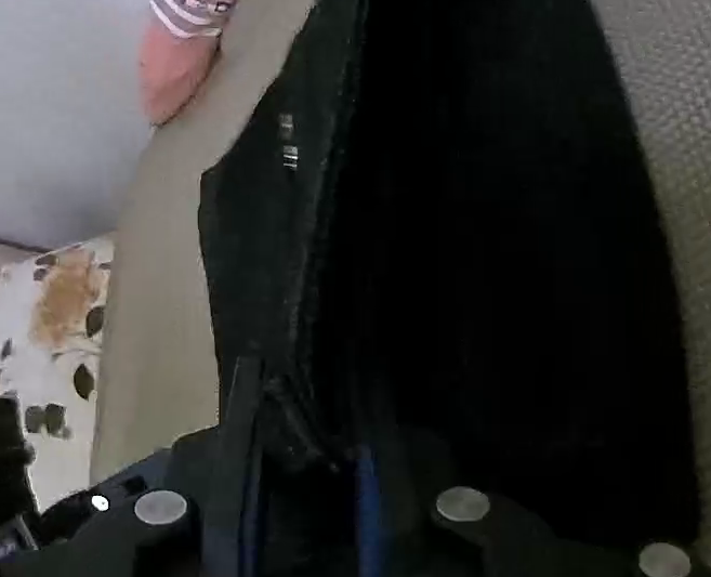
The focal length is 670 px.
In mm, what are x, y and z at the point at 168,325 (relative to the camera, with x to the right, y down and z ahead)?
(-178, 37, 619)

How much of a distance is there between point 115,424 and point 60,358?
302 mm

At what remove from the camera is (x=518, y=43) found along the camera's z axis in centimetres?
16.7

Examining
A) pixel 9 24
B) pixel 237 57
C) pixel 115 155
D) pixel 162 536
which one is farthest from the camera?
pixel 115 155

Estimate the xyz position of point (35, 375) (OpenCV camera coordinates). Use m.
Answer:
(-0.537, 0.158, 1.028)

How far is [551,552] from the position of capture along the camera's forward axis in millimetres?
74

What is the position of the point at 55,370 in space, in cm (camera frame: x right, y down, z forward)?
(-48.9, 14.5, 101.2)

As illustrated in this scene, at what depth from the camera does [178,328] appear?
57.8 cm

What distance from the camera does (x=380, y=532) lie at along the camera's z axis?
0.080 m

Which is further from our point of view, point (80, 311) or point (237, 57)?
point (80, 311)

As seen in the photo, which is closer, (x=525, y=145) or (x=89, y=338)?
(x=525, y=145)

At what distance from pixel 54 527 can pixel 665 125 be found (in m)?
0.339

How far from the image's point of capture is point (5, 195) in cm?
130.6

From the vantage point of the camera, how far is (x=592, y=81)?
16.9 centimetres

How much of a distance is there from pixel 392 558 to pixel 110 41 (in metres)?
1.038

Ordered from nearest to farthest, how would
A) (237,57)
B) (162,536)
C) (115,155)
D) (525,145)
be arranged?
(162,536)
(525,145)
(237,57)
(115,155)

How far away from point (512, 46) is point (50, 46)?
98.7 centimetres

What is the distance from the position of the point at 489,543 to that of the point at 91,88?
44.59 inches

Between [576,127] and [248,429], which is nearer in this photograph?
[248,429]

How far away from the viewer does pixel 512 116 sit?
0.158m

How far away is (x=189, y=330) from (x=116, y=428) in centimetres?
32.2

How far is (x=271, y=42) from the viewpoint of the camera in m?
0.496

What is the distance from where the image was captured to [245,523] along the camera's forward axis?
8.1cm
